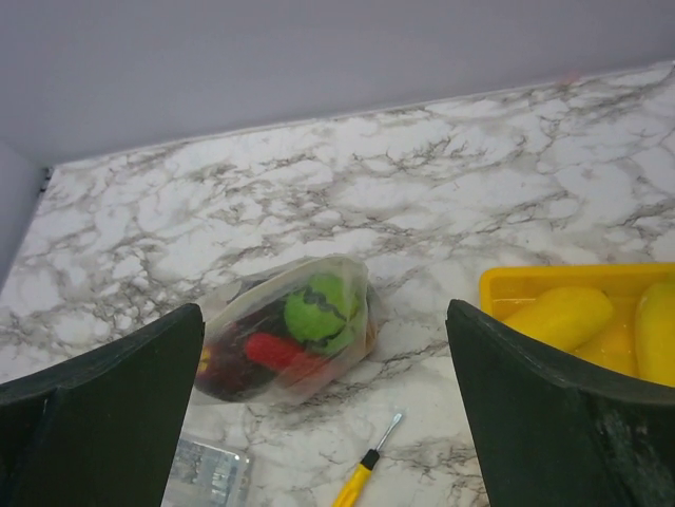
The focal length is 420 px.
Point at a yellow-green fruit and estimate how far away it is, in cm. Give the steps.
Location: (565, 316)
Edges: (544, 292), (580, 344)
Size in pixels = √((580 − 544)² + (344 − 292)²) = 63 px
Physical size ≈ 6.2 cm
Distance from the camera = focal length × physical size ÷ size in pixels = 420 × 6.2 ÷ 63 = 41.3 cm
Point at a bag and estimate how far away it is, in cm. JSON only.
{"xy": [293, 324], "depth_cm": 39.6}
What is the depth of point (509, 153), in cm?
57.6
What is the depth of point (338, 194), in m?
0.62
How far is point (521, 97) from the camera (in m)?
0.61
